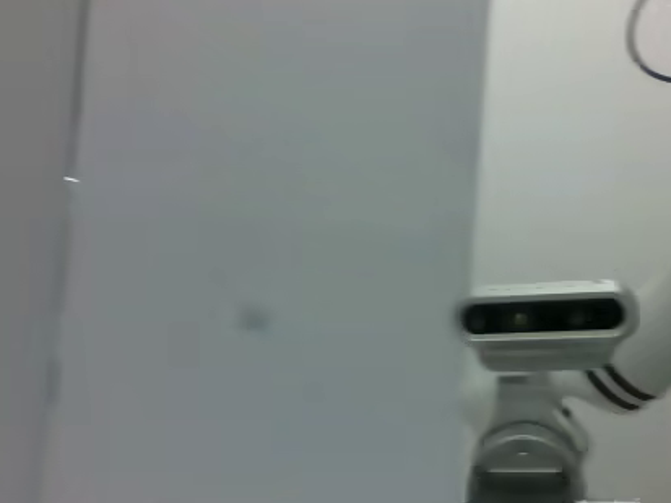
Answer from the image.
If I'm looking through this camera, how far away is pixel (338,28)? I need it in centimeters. It's roughly 97.4 centimeters from the lens.
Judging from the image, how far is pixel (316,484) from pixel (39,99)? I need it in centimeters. Close to 44.6 centimeters.
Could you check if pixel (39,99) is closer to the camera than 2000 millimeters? Yes.
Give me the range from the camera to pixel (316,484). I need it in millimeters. 927 millimeters or so.
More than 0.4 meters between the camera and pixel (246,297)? Yes.
